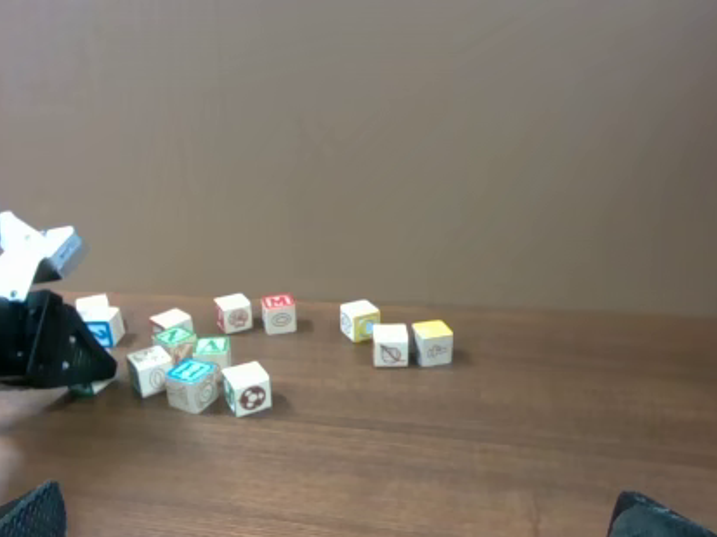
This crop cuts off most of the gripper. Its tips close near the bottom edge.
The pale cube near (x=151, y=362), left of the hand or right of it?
Left
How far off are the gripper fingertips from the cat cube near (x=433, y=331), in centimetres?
42 cm
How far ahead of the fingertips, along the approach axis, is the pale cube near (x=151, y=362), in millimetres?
336 mm
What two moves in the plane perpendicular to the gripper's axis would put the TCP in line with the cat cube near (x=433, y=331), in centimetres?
Right 8 cm, down 16 cm
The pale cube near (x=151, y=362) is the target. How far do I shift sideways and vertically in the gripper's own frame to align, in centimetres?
Left 16 cm, down 16 cm
